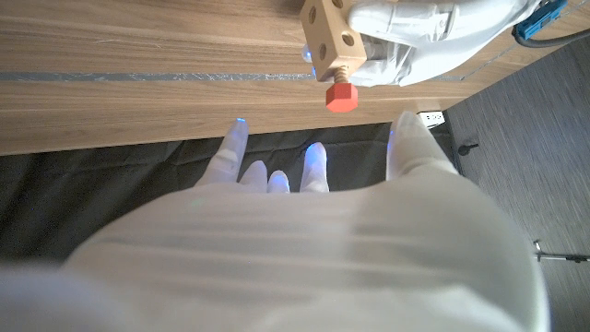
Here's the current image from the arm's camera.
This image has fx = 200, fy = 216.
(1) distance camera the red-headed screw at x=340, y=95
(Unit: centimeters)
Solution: Approx. 16 centimeters.
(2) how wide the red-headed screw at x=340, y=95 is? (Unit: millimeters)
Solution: Approx. 21 millimeters.
